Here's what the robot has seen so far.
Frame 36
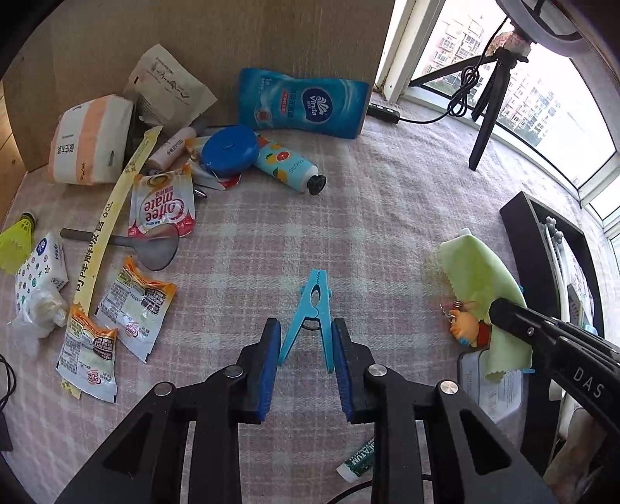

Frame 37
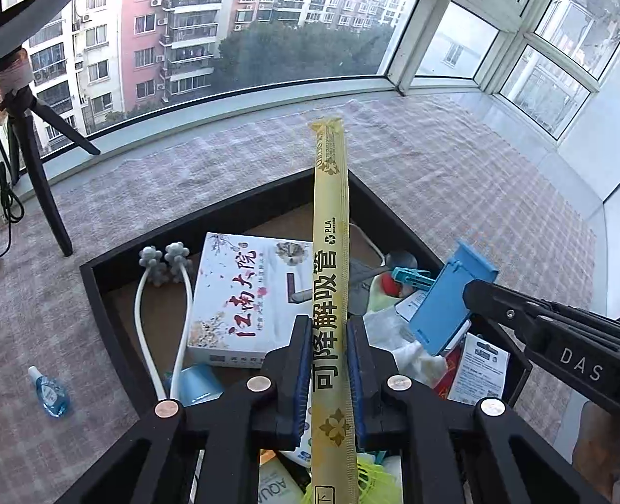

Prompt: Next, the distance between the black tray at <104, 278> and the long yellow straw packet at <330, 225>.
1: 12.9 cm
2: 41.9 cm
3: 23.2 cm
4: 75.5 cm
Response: 3

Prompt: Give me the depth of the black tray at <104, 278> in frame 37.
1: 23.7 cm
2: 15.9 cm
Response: 1

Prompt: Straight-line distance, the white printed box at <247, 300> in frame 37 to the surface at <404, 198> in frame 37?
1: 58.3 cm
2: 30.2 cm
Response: 2

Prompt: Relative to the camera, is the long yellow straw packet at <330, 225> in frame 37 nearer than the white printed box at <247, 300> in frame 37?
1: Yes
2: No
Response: 1

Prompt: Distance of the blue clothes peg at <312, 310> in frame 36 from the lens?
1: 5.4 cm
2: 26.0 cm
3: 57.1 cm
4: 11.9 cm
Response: 4

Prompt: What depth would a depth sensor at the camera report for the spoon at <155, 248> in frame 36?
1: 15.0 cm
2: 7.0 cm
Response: 1

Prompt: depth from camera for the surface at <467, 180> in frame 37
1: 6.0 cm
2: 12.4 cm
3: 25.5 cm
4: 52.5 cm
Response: 4

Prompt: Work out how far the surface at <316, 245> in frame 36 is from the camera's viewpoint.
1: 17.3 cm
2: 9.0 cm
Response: 1

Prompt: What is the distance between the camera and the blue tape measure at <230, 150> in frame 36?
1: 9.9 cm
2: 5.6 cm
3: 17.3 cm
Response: 3

